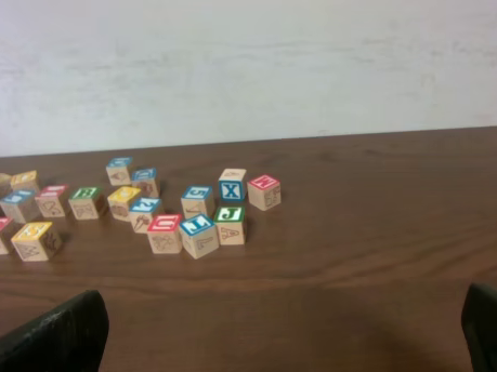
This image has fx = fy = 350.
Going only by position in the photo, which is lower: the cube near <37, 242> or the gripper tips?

In the photo, the gripper tips appear lower than the cube near <37, 242>.

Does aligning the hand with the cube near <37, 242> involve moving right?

No.

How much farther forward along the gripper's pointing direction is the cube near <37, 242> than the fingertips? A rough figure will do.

23 cm more.

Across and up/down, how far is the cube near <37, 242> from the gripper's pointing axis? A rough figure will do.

It's 25 cm left and 12 cm down in the gripper's frame.

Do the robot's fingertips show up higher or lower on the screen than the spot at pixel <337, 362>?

In the image, the robot's fingertips appear higher than the spot at pixel <337, 362>.

